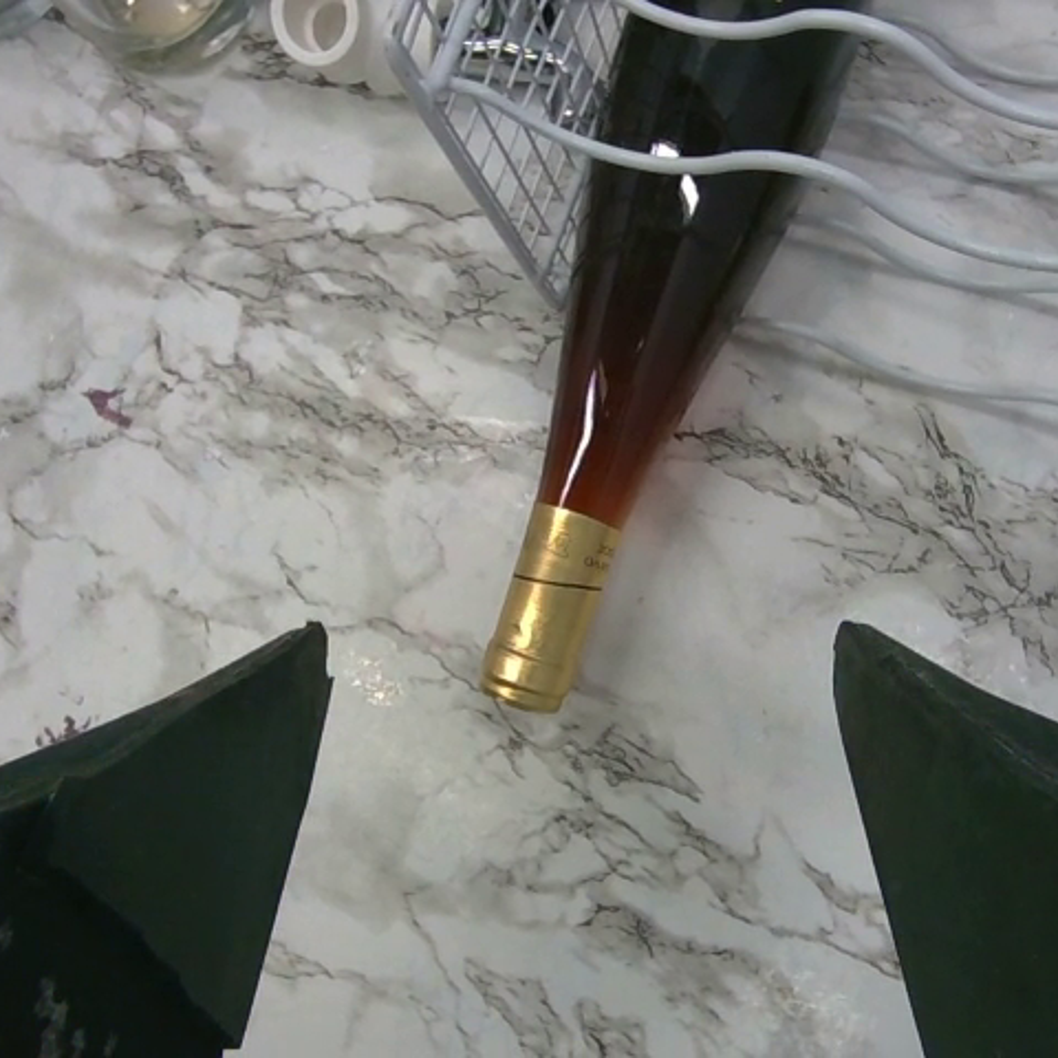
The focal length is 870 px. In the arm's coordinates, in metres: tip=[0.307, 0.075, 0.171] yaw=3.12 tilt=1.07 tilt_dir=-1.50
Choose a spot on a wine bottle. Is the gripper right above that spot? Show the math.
Wine bottle: at (675, 247)
Where the gripper would land: (671, 675)
Gap right in the picture ≈ 0.011 m
Gap up in the picture ≈ 0.123 m
Picture right, in the arm's axes = (cos(yaw), sin(yaw)) = (cos(3.12), sin(3.12)) = (-1.000, 0.022)
Picture up, in the arm's axes = (-sin(yaw), cos(yaw)) = (-0.022, -1.000)
Move = gap right * picture right + gap up * picture up = 0.011 * (-1.000, 0.022) + 0.123 * (-0.022, -1.000) = (-0.014, -0.123) m
Target = tip + move = (0.307, 0.075) + (-0.014, -0.123) = (0.293, -0.048) m
Distance to move = sqrt((-0.014)^2 + (-0.123)^2) = 0.124 m
Lined up (within 0.02 m)? 0.124 >= 0.02, so no
